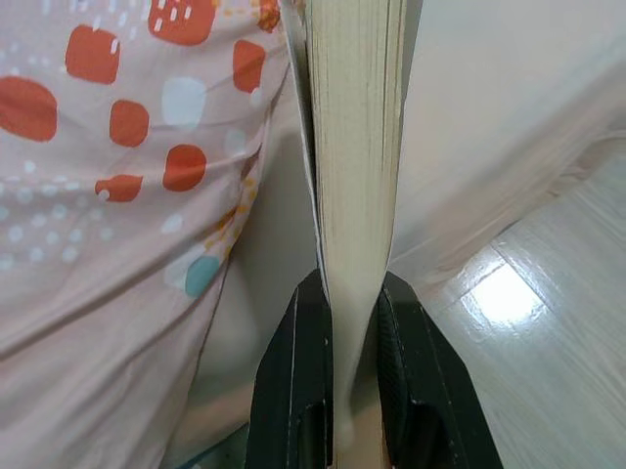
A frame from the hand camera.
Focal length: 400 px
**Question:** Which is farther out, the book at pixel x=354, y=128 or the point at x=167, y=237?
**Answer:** the point at x=167, y=237

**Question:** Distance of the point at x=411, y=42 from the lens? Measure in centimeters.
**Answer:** 8.4 centimeters

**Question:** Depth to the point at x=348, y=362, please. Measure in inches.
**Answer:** 3.6 inches

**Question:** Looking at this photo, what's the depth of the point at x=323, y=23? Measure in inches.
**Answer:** 3.1 inches

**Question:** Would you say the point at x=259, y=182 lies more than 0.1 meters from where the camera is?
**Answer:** yes

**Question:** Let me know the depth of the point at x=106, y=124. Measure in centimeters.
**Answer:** 19.5 centimeters

